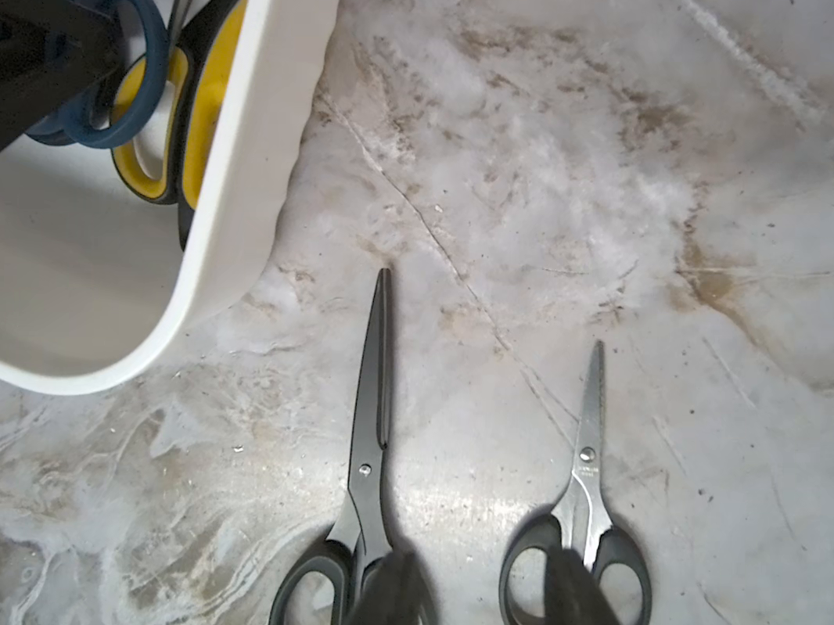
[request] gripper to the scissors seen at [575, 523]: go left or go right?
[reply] right
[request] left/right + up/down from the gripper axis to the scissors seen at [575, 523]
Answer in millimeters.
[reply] 35 right / 85 down
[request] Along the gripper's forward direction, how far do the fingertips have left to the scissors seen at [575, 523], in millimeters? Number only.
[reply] 83
